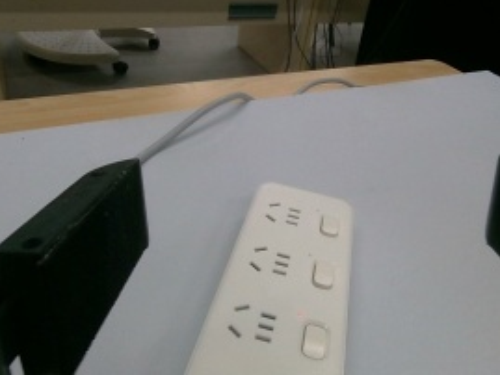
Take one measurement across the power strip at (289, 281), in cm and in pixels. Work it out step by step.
Actual span ~ 7.2 cm
Edges: (222, 278), (348, 285)
Span in the image = sqrt((348 - 222)**2 + (285 - 278)**2) = 126 px
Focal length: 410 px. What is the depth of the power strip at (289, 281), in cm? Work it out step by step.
Depth = focal length * actual span / span in the image = 410 * 7.2 / 126 = 23.4 cm
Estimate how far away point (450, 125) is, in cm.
48.7
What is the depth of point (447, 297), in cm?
27.0
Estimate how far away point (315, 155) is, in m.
0.39
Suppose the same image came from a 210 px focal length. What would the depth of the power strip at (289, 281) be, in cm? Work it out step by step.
Depth = focal length * actual span / span in the image = 210 * 7.2 / 126 = 12.0 cm
